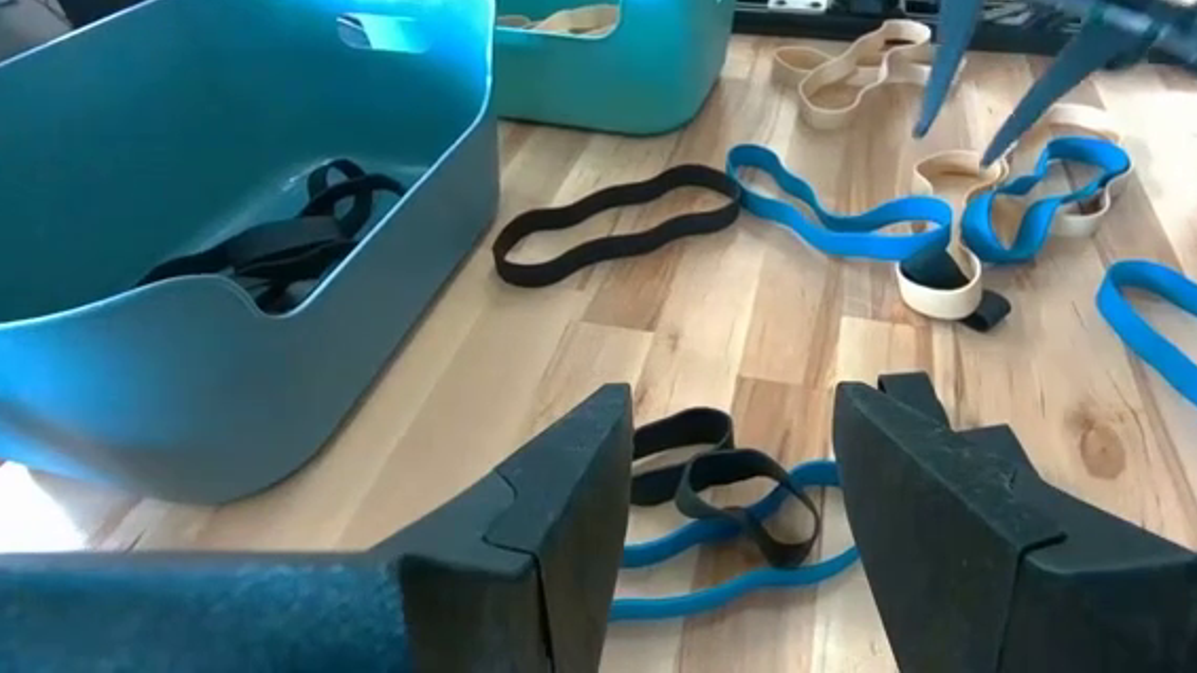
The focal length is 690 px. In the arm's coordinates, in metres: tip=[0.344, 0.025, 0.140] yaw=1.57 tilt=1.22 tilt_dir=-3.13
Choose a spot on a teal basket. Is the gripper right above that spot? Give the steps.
Teal basket: pixel (178, 394)
Where the gripper would land: below the picture
Offset right in the picture ≈ -0.171 m
Offset up in the picture ≈ 0.072 m
Picture right, in the arm's axes = (cos(yaw), sin(yaw)) = (cos(1.57), sin(1.57)) = (0.001, 1.000)
Picture up, in the arm's axes = (-sin(yaw), cos(yaw)) = (-1.000, 0.001)
Move = offset right · picture right + offset up · picture up = -0.171 · (0.001, 1.000) + 0.072 · (-1.000, 0.001) = (-0.072, -0.171) m
Target = tip + move = (0.344, 0.025) + (-0.072, -0.171) = (0.272, -0.146) m
Distance to move = √((-0.072)² + (-0.171)²) = 0.186 m
Lined up (within 0.02 m)? 0.186 ≥ 0.02, so no
